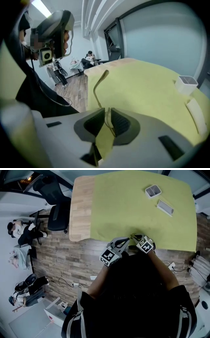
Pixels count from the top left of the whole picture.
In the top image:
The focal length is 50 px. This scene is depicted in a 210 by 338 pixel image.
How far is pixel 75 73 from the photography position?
2463mm

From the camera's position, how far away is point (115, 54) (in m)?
1.121

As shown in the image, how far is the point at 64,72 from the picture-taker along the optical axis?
5.710 ft

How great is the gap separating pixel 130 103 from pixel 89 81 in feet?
0.935

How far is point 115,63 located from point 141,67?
305 millimetres

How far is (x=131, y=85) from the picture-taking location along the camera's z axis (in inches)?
9.27

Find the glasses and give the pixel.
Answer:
[104, 76]

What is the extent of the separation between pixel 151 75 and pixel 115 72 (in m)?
0.271

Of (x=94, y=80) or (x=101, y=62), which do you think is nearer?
(x=94, y=80)

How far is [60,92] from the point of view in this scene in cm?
152.4

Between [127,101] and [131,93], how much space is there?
46mm

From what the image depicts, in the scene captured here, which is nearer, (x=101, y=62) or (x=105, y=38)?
(x=101, y=62)

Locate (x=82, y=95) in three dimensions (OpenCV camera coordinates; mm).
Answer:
(-661, 345, 1268)

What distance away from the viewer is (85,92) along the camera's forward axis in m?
1.320

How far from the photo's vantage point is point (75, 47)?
1.903 meters

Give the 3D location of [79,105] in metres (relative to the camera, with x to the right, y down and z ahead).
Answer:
(-0.640, 0.526, 1.022)

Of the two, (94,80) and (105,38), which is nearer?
(94,80)

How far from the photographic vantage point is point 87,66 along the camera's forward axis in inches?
68.51
